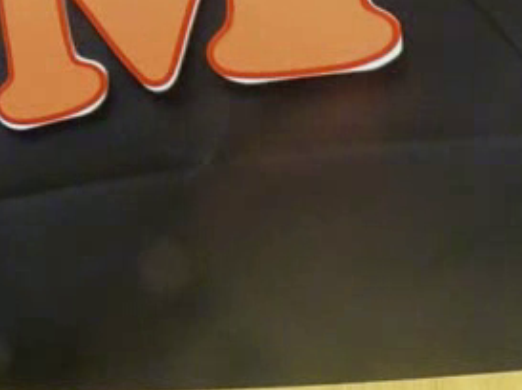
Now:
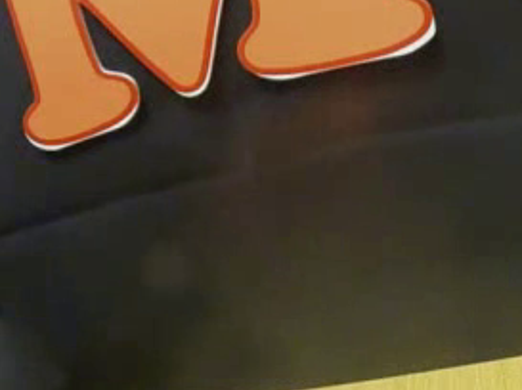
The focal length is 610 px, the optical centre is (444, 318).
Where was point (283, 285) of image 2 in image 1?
[227, 286]
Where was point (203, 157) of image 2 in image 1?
[166, 151]
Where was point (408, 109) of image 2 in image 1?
[368, 124]
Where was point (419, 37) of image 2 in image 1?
[385, 54]
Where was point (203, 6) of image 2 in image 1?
[180, 3]
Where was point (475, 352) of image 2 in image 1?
[409, 369]
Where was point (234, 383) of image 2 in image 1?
[170, 378]
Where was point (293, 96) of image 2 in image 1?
[258, 100]
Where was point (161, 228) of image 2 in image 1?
[115, 219]
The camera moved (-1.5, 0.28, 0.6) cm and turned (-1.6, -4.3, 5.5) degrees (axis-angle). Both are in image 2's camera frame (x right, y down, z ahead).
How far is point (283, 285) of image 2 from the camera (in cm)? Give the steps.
Same point in image 1: (227, 286)
Lens distortion: too large to triangulate
Depth by eye ≈ 56.4 cm
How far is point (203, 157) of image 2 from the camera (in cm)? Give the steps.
Same point in image 1: (166, 151)
Lens distortion: too large to triangulate
Depth by eye ≈ 46.2 cm
